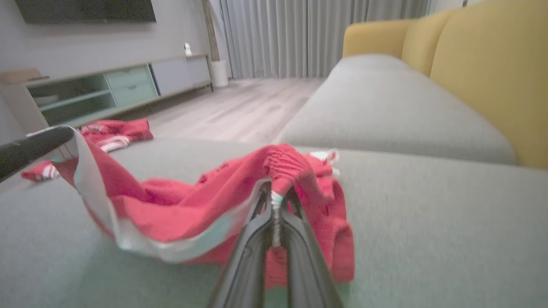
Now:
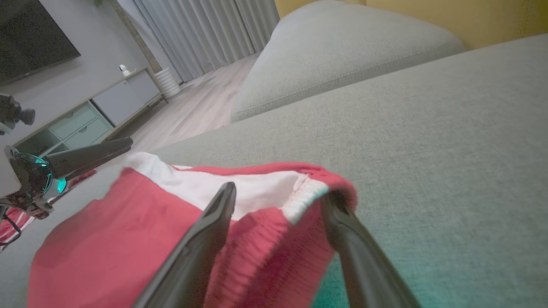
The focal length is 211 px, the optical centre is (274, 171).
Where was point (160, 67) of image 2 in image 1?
[218, 58]
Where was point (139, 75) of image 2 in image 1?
[198, 59]
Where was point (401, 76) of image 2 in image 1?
[462, 170]
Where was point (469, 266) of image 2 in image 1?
out of view
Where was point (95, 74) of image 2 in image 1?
[161, 43]
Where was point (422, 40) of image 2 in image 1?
[480, 138]
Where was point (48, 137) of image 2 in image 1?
[100, 82]
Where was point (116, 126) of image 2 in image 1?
[161, 95]
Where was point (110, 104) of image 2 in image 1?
[164, 74]
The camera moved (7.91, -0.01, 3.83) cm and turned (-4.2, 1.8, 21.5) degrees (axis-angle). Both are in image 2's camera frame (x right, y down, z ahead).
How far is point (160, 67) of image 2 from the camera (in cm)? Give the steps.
Match in image 1: (218, 58)
Lens distortion: small
With the camera's turn undone = (218, 58) rotated by (4.2, -1.8, -21.5) degrees = (166, 68)
Parallax in x = 166 - 160 = 6 px, too small to triangulate
Estimated depth: about 304.9 cm
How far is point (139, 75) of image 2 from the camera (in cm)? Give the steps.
Match in image 1: (198, 59)
Lens distortion: small
With the camera's turn undone = (198, 59) rotated by (4.2, -1.8, -21.5) degrees = (147, 76)
Parallax in x = 147 - 139 = 8 px, too small to triangulate
Estimated depth: about 249.1 cm
